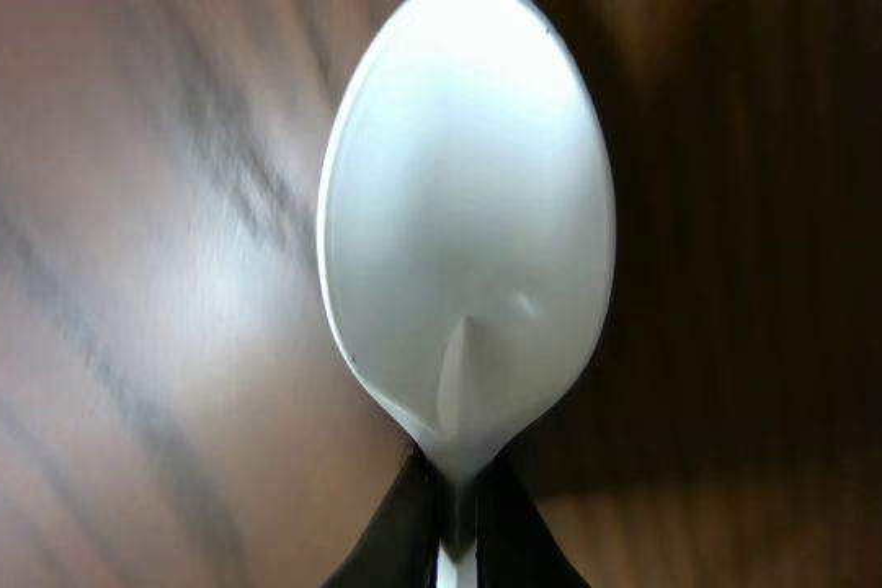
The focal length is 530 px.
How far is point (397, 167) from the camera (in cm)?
7.1
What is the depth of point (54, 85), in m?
0.070
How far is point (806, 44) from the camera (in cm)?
6.7
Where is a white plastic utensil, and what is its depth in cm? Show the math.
Location: (467, 209)
Edges: (317, 243), (613, 243)
Apparent size = 613 - 317 = 296 px
Real size ≈ 4.2 cm
Distance = focal length · real size / apparent size = 530 · 4.2 / 296 = 7.5 cm
